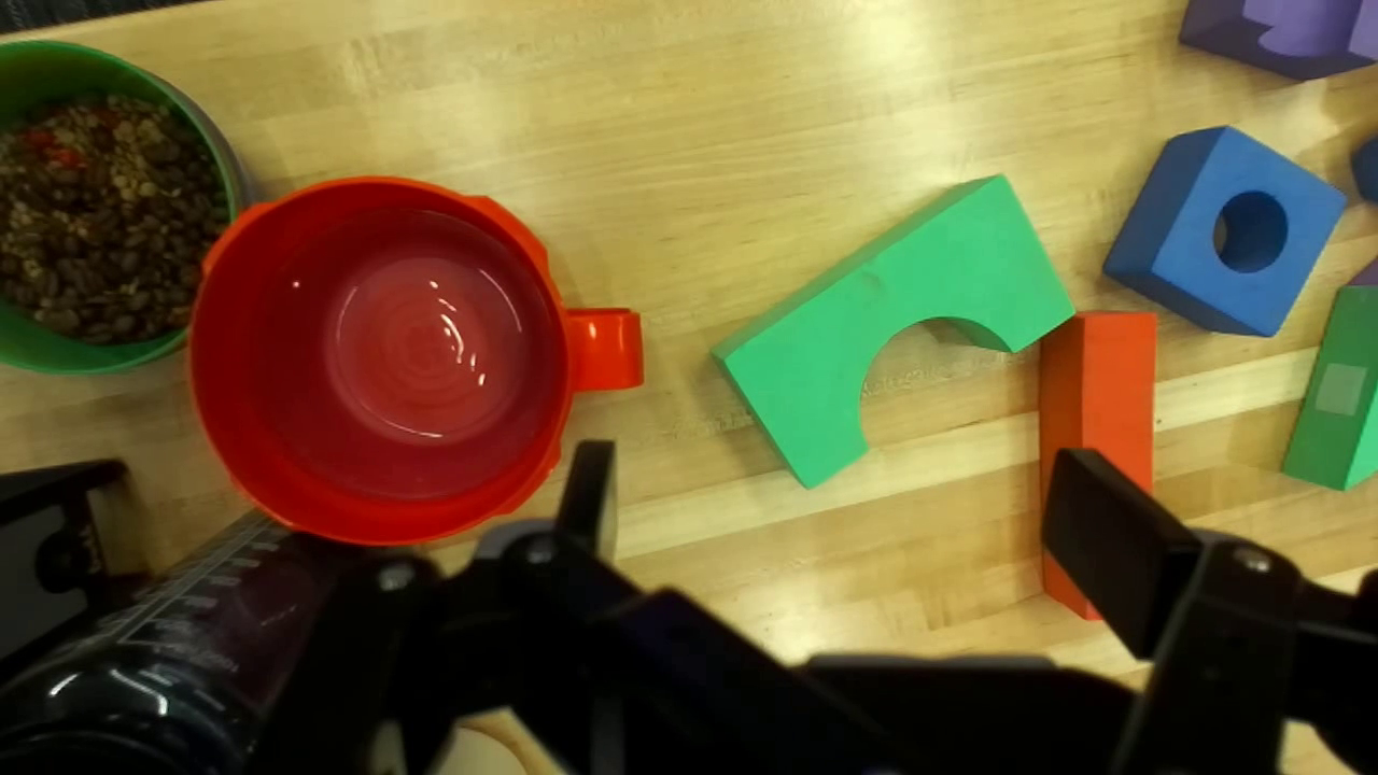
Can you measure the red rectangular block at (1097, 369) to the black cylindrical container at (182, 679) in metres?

0.376m

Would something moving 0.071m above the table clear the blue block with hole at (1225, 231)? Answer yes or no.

Yes

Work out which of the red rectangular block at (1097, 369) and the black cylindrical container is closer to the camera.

The black cylindrical container

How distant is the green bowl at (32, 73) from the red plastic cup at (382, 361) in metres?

0.164m

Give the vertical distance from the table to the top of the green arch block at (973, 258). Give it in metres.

0.037m

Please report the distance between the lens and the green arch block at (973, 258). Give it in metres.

0.356m

